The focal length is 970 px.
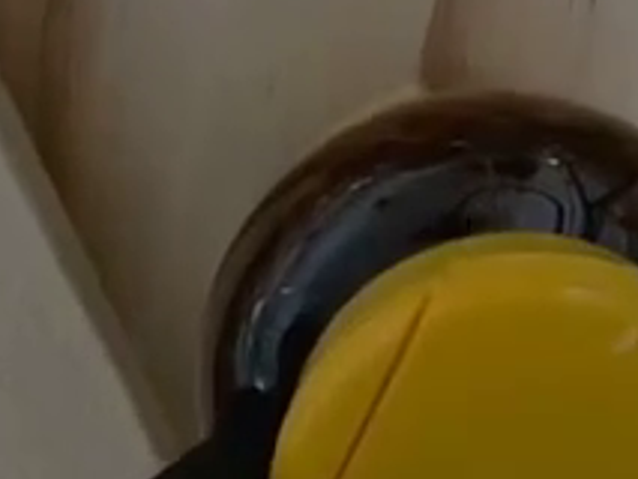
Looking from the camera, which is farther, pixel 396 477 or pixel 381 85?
pixel 381 85

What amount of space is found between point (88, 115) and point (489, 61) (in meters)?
0.087

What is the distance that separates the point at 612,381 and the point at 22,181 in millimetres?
125

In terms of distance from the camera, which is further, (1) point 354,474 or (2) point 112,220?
(2) point 112,220

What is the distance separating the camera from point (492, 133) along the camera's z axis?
0.110m

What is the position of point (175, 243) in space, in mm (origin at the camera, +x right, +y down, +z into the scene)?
(-31, 1, 221)

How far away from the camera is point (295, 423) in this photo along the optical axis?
0.085 metres

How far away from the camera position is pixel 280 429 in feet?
0.315

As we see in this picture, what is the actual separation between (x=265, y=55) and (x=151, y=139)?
31 millimetres

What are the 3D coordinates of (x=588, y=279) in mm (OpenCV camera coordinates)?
(23, 3, 79)

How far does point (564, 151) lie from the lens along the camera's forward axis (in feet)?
0.355

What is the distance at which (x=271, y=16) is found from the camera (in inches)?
8.26

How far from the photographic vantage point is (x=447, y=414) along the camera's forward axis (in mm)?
80

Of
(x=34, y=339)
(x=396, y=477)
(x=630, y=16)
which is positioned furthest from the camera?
(x=630, y=16)

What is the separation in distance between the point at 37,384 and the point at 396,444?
0.381 feet

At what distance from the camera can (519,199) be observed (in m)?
0.107

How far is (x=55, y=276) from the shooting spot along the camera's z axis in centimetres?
17.8

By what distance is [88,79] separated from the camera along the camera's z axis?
0.706 feet

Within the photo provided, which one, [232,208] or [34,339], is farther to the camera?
[232,208]

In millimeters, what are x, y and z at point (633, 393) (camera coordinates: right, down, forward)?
(26, 13, 78)

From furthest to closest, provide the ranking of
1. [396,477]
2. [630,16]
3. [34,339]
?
1. [630,16]
2. [34,339]
3. [396,477]

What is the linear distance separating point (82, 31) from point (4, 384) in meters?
0.077

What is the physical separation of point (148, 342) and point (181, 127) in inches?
1.96
